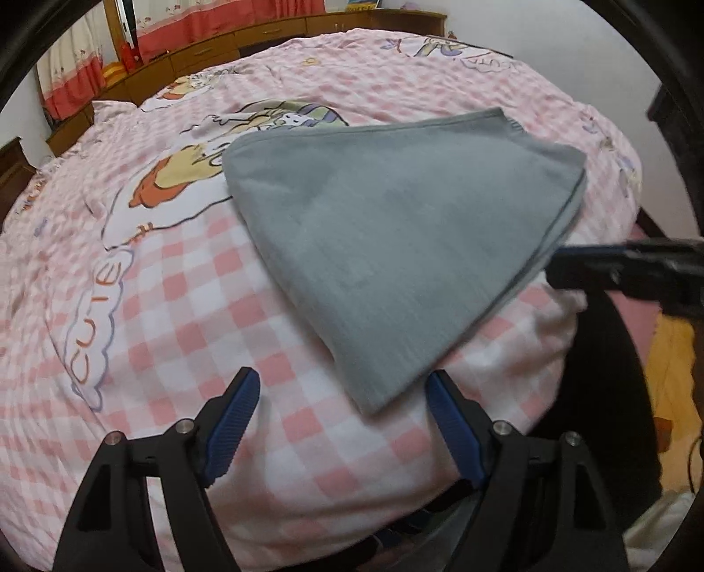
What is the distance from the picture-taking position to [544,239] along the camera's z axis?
147mm

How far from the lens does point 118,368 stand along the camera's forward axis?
12.3 cm

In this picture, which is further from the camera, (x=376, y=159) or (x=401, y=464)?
(x=376, y=159)

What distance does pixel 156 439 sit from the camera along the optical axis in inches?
2.49

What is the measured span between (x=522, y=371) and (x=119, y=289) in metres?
0.267

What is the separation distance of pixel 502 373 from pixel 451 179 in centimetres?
13.7

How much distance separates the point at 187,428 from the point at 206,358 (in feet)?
0.230

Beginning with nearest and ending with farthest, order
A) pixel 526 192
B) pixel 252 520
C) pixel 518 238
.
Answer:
pixel 252 520 < pixel 518 238 < pixel 526 192

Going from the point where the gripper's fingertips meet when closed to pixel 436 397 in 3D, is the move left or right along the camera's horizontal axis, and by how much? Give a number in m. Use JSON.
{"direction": "right", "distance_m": 0.040}

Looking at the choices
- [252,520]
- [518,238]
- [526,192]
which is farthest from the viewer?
[526,192]

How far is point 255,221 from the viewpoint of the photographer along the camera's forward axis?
14.9 centimetres

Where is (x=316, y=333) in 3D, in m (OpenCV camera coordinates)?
(-0.012, 0.016, 0.136)

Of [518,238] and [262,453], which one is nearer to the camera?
[262,453]

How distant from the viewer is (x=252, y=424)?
0.119m

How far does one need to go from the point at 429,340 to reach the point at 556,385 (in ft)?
0.362

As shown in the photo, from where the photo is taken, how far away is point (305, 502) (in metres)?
0.101

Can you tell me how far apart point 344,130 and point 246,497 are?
0.838ft

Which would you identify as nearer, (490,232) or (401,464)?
(401,464)

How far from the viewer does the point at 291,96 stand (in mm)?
322

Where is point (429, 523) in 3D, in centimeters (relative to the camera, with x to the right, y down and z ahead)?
(13.6, 34.1, 29.3)

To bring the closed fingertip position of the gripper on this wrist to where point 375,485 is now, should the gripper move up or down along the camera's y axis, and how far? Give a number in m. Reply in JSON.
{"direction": "down", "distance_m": 0.051}

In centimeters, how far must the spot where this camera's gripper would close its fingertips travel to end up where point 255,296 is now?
6.0

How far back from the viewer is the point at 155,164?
0.279 metres

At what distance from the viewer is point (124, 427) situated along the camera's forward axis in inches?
4.43

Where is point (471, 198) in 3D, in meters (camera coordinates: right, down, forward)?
(0.091, -0.071, 0.162)

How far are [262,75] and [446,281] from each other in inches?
22.84

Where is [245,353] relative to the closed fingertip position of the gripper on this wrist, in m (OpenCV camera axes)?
(-0.050, -0.007, 0.004)
